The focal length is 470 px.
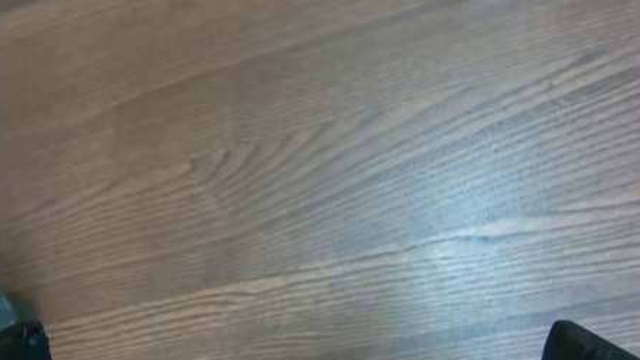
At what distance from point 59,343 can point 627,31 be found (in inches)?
22.49

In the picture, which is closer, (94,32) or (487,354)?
(487,354)

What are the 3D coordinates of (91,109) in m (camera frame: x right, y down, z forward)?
(-0.242, -0.075, 0.481)

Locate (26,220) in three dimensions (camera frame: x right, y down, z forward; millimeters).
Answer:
(-299, 41, 457)

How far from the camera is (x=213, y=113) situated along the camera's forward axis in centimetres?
45.5

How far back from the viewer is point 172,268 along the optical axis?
1.370 feet

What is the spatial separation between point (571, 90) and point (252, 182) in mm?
284

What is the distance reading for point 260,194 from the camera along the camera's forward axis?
0.423m

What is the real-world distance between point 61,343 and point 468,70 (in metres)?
0.446

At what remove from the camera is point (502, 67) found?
420mm

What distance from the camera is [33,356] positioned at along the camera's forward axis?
0.088 meters

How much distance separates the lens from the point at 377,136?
42.1cm

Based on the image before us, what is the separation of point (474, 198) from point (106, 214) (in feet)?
1.111

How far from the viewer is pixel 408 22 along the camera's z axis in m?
0.447

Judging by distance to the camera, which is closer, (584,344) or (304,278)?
(584,344)

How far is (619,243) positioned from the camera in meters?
0.366

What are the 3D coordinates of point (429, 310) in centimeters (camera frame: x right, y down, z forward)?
(8.5, 10.2, 37.4)

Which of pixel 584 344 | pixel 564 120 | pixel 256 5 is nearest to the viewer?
pixel 584 344

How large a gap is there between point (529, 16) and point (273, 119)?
0.809 feet

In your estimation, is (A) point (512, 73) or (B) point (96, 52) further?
(B) point (96, 52)

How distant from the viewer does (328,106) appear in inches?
17.18

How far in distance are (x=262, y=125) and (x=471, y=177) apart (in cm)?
19.2

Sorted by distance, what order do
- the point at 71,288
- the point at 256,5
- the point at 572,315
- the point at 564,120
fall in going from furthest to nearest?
the point at 256,5 > the point at 71,288 > the point at 564,120 > the point at 572,315
